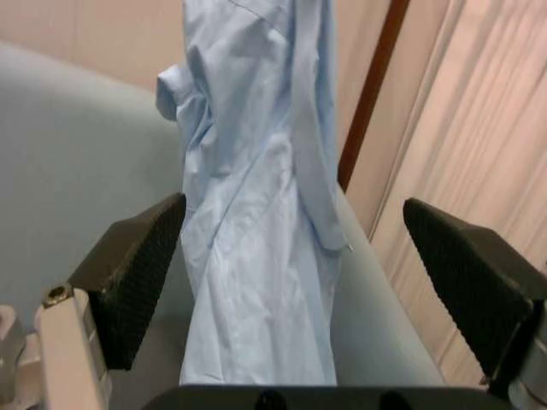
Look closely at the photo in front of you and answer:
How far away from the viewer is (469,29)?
875 millimetres

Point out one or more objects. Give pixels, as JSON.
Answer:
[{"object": "hanging shirt", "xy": [260, 206]}]

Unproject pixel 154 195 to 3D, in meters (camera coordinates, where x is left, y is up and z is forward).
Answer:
(0.249, 0.017, 0.590)

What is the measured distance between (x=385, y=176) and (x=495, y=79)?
41.7 centimetres

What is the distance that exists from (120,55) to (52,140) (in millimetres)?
214

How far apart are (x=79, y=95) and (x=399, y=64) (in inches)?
36.82

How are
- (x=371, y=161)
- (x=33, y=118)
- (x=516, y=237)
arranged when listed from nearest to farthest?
(x=33, y=118) < (x=516, y=237) < (x=371, y=161)

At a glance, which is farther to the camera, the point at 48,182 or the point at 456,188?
the point at 456,188

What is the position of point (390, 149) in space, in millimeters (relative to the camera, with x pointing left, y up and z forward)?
(-466, 164, 1078)

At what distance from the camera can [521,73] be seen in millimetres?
773

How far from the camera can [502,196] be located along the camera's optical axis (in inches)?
31.40

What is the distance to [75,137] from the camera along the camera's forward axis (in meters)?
0.504

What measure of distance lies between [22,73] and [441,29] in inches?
45.46

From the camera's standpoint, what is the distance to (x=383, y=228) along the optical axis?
1.103 meters

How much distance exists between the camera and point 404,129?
1.065 meters

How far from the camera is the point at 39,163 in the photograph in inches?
19.08

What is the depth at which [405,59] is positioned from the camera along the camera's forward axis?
37.56 inches

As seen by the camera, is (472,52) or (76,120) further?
(472,52)
